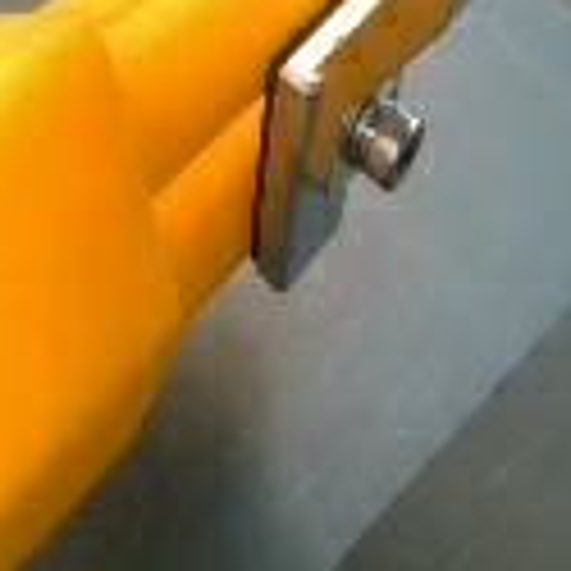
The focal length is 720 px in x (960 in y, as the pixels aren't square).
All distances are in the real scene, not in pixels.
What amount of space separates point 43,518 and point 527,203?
0.157m

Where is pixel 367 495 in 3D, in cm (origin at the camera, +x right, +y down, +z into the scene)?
(1.8, 3.5, 16.6)

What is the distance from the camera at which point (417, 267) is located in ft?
0.645

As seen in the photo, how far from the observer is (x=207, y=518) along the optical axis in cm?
15.7

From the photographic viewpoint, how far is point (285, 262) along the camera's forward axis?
5.32 inches

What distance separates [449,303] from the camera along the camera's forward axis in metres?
0.193

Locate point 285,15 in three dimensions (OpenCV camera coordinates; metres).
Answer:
(0.000, -0.034, 0.123)

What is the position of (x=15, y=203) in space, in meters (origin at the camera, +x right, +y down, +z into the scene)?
(-0.036, -0.008, 0.090)

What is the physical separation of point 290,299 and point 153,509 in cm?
5.5

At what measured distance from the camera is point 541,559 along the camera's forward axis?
0.127 metres

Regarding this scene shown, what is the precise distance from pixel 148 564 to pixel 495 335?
9.7 cm

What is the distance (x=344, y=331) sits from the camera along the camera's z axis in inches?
7.25

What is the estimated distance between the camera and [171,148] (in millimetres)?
114

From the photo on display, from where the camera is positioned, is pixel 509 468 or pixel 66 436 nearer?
pixel 66 436

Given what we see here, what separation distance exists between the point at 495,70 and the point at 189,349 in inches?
4.88

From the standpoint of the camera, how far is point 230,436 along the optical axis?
166 millimetres

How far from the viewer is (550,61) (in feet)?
0.792

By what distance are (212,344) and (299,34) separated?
0.071 m

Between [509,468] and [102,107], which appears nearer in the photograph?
[102,107]

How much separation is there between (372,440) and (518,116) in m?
0.099

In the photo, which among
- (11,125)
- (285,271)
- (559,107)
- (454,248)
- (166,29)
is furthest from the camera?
(559,107)

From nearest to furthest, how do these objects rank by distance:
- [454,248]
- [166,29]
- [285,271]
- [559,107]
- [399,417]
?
[166,29]
[285,271]
[399,417]
[454,248]
[559,107]

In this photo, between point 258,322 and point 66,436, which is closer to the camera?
point 66,436
